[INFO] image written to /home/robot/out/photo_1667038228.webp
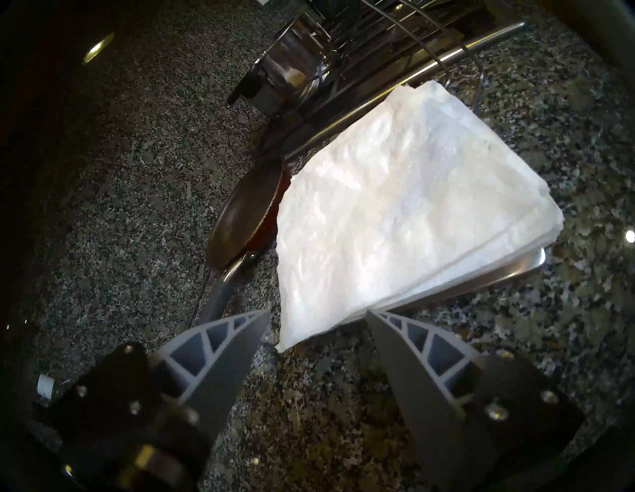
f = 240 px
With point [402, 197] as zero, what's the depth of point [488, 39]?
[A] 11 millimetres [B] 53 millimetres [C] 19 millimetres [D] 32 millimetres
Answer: [B] 53 millimetres
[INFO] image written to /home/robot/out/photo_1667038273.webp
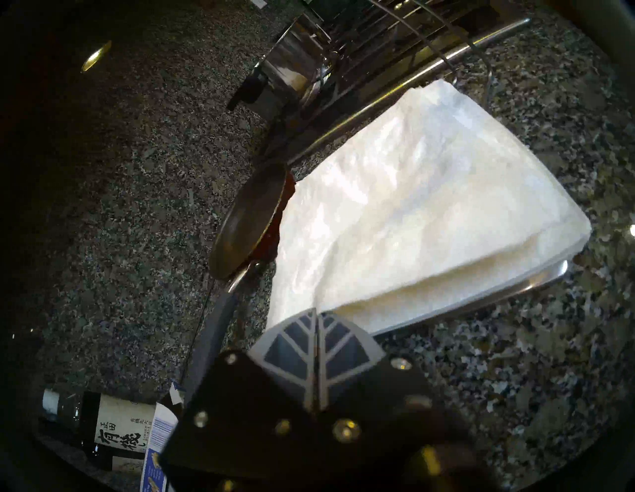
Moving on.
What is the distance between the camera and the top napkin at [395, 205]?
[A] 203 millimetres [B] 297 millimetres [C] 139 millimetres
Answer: [C] 139 millimetres
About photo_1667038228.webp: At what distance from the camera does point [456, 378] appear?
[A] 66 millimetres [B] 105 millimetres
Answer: [A] 66 millimetres
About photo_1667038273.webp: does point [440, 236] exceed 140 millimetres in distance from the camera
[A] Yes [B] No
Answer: [B] No
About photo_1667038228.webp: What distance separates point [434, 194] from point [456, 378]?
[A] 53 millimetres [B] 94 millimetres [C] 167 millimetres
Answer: [B] 94 millimetres
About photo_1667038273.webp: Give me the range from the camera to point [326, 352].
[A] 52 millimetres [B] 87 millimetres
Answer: [B] 87 millimetres
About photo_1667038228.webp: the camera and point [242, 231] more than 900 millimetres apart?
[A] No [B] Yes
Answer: [A] No
